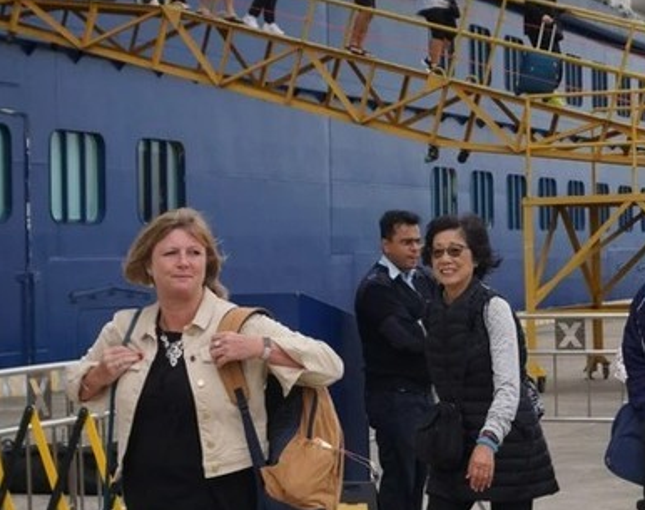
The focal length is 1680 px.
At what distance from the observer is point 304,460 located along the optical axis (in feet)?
15.0

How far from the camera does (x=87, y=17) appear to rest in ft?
55.8

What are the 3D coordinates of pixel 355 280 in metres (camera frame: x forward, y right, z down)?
(23.66, 0.46, 0.35)

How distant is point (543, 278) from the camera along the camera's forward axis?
30956mm

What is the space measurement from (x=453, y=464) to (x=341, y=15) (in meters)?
17.3

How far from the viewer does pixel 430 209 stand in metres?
26.3

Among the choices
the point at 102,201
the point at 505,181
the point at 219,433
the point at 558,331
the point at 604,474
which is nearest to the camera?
the point at 219,433

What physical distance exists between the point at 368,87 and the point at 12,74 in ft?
12.3

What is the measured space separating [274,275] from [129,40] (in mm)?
3787

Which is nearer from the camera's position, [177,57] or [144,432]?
[144,432]

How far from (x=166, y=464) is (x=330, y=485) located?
1.47 feet

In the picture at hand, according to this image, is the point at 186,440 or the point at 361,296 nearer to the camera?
the point at 186,440

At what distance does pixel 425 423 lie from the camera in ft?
20.8

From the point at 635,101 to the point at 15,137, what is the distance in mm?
6867

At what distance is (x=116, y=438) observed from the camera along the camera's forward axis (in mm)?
4768

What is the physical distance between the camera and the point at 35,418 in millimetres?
8726

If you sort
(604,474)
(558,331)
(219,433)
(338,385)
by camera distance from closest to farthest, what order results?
(219,433) → (338,385) → (604,474) → (558,331)

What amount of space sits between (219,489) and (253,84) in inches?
548

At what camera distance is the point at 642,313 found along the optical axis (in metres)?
6.44

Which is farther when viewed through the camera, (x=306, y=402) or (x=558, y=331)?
(x=558, y=331)

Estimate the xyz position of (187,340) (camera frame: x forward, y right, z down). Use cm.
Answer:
(462, -37, 23)

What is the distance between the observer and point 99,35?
17135mm

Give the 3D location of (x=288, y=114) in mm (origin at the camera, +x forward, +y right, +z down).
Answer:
(22162, -452, -1853)
